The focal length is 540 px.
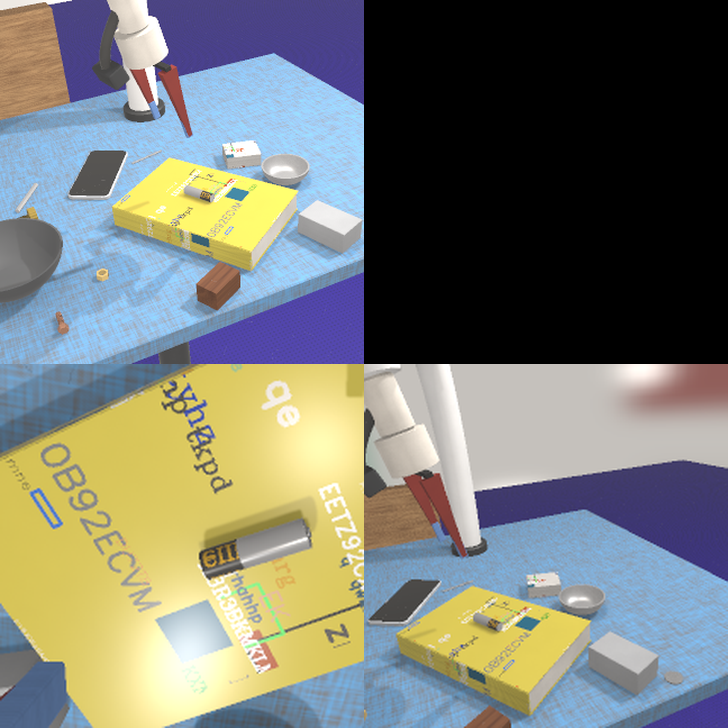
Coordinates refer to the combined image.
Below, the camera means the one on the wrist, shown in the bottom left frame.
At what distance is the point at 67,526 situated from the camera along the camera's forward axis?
10.29 inches

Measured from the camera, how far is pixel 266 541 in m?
0.233

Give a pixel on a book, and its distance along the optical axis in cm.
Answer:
(235, 465), 23.4 cm

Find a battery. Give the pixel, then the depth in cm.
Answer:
[255,548], 23.5 cm

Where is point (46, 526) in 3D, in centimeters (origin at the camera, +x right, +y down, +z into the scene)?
(-6.2, -0.9, 26.3)

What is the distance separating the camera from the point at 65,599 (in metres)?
0.280

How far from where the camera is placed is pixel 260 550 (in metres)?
0.234

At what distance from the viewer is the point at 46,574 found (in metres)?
0.275

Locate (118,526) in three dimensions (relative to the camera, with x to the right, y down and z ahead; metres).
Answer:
(-0.029, -0.009, 0.257)

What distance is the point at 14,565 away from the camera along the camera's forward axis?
276 mm

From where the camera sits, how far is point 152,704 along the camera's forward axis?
30.2 centimetres

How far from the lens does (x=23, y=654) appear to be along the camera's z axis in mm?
341
